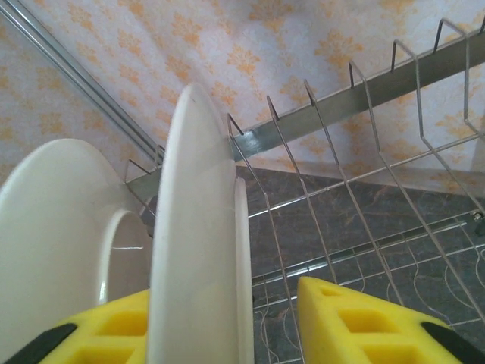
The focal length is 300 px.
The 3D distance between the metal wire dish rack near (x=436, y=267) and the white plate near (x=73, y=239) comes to 450 mm.
